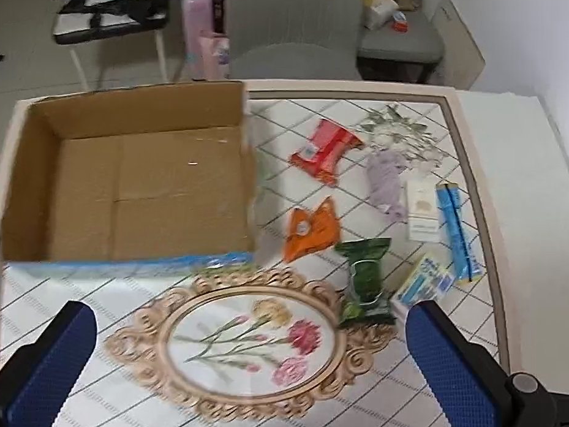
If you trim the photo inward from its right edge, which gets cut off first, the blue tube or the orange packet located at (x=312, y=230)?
the blue tube
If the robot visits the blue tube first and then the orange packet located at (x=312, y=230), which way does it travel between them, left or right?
left
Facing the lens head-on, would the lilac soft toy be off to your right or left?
left
